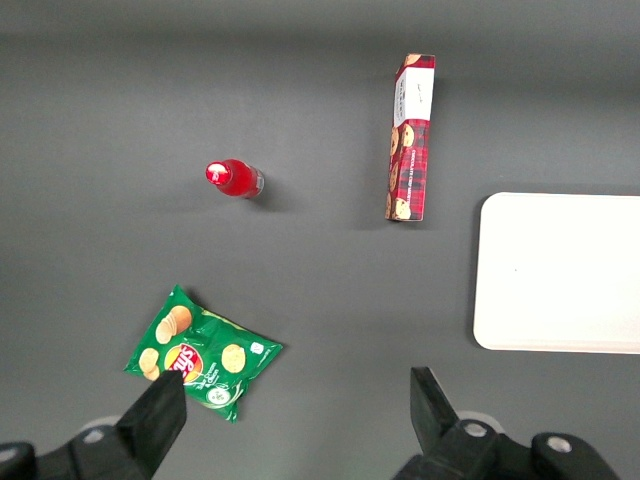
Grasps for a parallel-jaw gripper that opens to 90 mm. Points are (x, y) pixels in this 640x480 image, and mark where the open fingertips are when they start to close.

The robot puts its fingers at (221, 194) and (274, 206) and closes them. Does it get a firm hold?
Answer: No

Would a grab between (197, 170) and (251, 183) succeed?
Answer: Yes

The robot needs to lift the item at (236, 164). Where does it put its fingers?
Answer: [[223, 196], [235, 156]]

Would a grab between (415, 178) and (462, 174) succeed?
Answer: No

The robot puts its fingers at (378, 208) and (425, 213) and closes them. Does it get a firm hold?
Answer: No

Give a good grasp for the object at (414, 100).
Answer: [[386, 148], [434, 154]]

